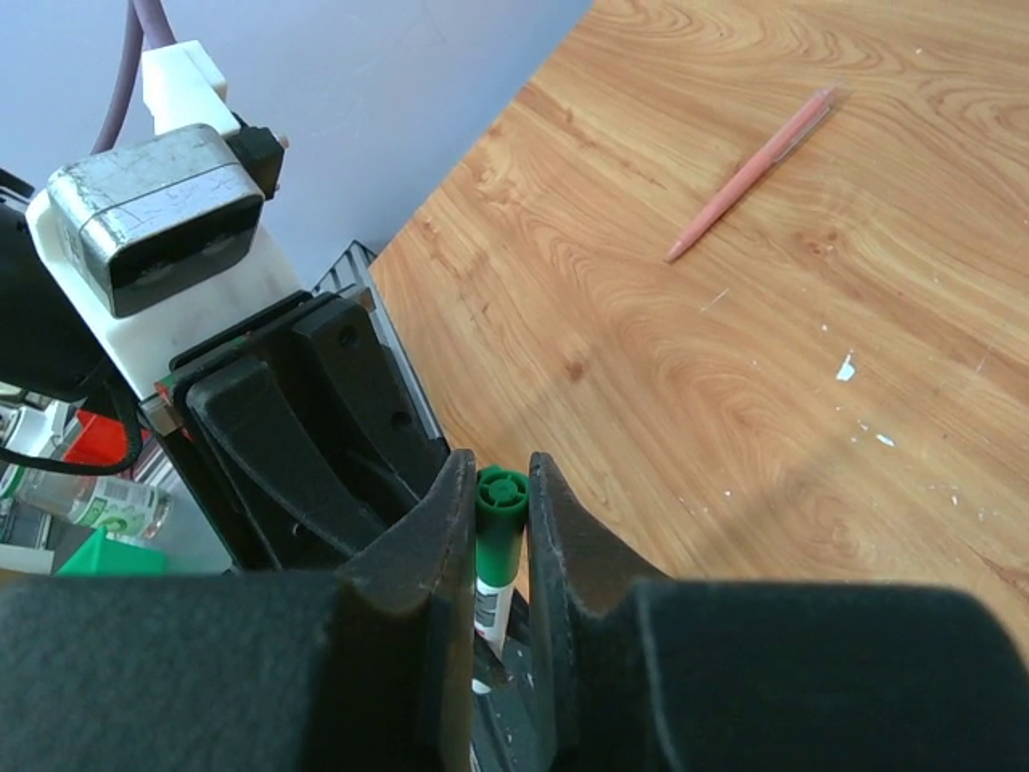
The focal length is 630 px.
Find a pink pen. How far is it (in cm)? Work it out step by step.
Location: (756, 166)
Endpoints: (666, 260), (837, 89)
Size in the image = √((837 − 666)² + (260 − 89)²) = 242 px
True size ≈ 14.6 cm
Depth = focal length × true size / size in the image = 630 × 14.6 / 242 = 38.0 cm
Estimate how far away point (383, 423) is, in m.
0.199
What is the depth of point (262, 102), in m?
0.625
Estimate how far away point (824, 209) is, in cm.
36.2
